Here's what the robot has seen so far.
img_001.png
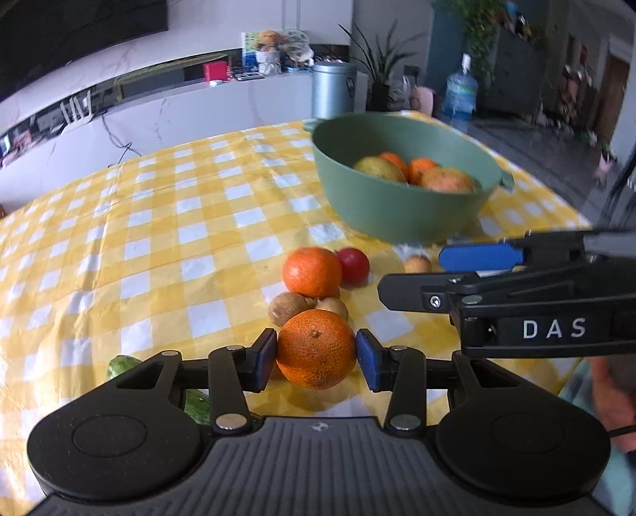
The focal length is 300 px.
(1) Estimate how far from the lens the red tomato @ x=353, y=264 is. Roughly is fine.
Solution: 233 mm.
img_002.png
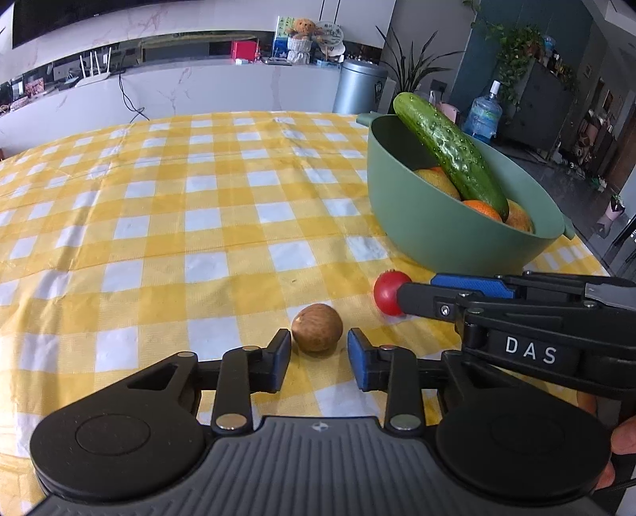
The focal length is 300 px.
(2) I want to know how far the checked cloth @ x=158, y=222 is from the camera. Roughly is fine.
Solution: 217 mm.
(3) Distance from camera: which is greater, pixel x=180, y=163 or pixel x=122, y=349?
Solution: Pixel x=180, y=163.
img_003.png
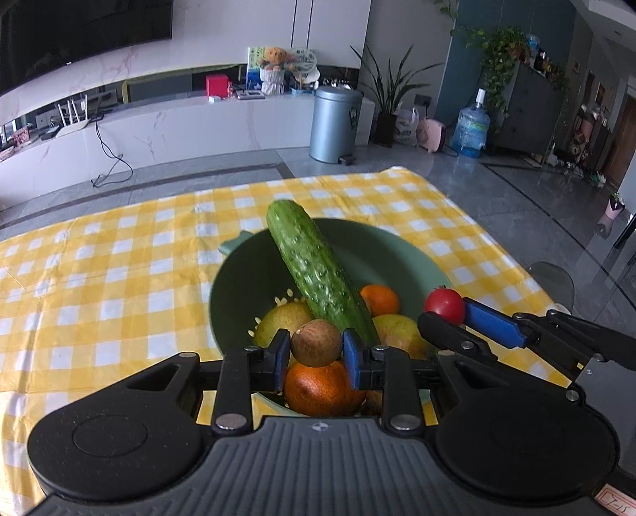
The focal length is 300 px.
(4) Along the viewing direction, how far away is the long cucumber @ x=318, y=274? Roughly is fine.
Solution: 210 mm.
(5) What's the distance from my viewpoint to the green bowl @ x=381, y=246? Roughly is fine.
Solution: 287 mm.
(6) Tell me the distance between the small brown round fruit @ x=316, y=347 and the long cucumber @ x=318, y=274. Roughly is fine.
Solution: 76 mm.
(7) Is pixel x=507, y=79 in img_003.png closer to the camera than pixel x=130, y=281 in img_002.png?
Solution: No.
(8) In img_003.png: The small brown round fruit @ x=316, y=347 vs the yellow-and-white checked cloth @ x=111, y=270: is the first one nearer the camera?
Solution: Yes.
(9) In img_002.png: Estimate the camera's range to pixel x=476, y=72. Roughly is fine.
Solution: 1866 mm.
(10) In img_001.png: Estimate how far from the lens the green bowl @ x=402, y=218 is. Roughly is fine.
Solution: 228 mm.
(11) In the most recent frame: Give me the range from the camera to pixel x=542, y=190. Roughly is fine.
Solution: 1921 mm.
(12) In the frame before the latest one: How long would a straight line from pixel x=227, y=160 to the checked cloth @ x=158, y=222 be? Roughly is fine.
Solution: 120 mm.
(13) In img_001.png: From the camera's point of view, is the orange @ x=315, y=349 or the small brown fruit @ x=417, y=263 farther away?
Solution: The small brown fruit.
